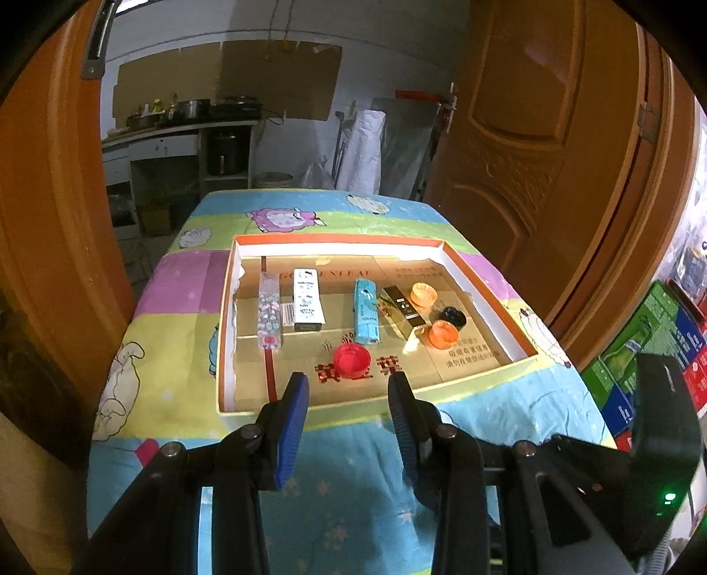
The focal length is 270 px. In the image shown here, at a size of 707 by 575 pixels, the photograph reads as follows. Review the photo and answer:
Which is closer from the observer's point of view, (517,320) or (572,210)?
(517,320)

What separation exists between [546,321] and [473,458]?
69.7 cm

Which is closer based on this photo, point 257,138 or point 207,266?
point 207,266

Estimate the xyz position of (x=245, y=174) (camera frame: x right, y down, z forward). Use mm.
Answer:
(-665, -848, 1470)

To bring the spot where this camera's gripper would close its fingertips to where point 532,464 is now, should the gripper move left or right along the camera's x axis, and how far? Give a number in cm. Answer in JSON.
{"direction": "right", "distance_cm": 5.2}

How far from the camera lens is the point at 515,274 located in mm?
667

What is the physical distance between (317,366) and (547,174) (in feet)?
2.382

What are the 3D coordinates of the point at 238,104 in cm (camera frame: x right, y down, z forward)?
(-63.6, -116.4, 112.3)

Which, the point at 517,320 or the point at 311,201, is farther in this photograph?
the point at 311,201

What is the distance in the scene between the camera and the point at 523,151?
22.17 inches

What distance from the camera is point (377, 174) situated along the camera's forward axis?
140.5 cm

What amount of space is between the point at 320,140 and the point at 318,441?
2.152m

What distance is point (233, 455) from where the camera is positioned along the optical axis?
0.217ft

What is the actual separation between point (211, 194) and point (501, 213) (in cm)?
79.3

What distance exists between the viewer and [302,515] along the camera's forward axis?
0.133 meters

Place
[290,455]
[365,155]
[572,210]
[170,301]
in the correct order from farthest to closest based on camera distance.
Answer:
1. [365,155]
2. [572,210]
3. [170,301]
4. [290,455]

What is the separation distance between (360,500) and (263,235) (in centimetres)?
29.3

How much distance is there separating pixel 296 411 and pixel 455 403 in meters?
0.170

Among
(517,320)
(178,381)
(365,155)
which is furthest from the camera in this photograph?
(365,155)

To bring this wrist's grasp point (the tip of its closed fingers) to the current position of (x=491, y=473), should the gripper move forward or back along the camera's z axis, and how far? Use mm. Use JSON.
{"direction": "back", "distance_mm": 69}

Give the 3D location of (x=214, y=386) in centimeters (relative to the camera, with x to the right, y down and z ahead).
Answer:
(-10.7, 6.1, 18.9)

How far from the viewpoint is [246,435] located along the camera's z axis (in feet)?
0.246

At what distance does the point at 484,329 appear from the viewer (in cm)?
29.7

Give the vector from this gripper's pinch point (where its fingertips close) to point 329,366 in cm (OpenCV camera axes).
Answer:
(-1.7, 1.3, 9.5)

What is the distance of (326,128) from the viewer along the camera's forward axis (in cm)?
174.9

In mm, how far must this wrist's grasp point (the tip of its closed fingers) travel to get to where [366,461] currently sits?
84

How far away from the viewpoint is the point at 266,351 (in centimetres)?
22.3
